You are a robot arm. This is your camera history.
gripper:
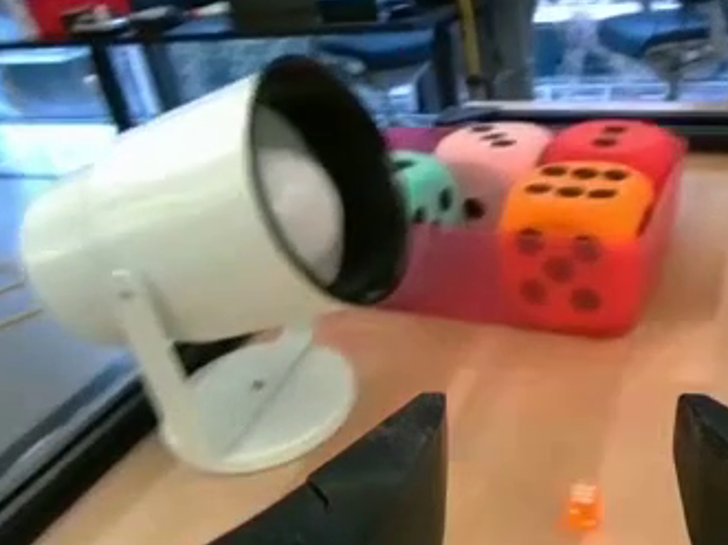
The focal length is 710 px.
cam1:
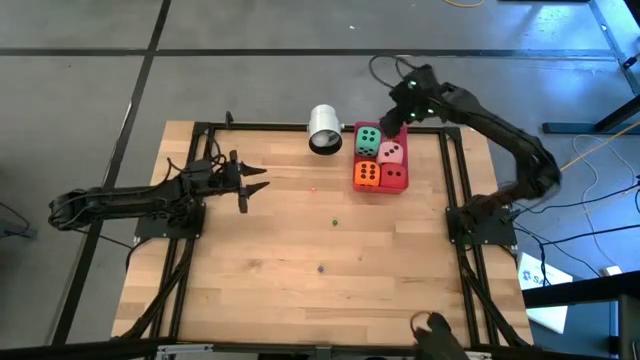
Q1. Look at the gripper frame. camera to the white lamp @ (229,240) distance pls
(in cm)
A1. 29.5 centimeters

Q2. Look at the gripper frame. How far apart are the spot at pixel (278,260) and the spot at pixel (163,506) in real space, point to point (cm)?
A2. 15.4 centimeters

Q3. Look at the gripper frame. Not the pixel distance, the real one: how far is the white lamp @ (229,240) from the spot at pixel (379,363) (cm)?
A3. 17.1 centimeters

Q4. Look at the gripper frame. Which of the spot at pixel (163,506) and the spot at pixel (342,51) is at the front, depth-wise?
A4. the spot at pixel (163,506)

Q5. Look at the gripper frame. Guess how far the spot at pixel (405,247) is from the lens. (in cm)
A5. 36.0 centimeters

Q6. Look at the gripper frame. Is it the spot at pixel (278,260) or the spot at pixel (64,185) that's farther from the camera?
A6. the spot at pixel (64,185)

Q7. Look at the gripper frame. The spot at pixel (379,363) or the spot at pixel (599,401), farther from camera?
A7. the spot at pixel (379,363)

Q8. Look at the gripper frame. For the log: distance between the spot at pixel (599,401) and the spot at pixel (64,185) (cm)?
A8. 28.5 centimeters

